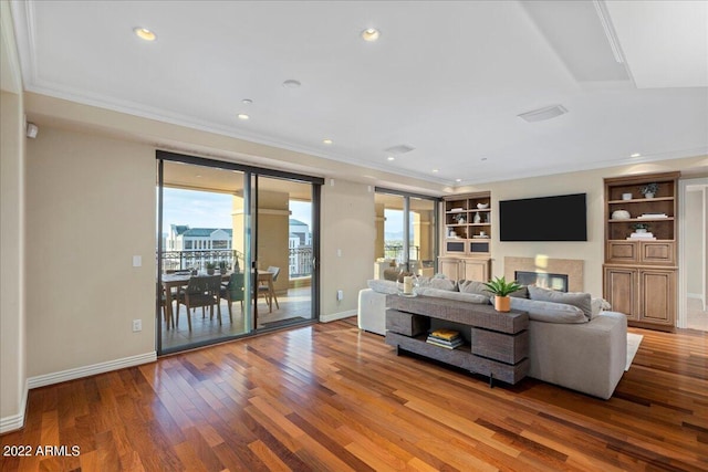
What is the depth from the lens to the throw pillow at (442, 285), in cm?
394.5
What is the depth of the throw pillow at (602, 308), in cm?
333.2
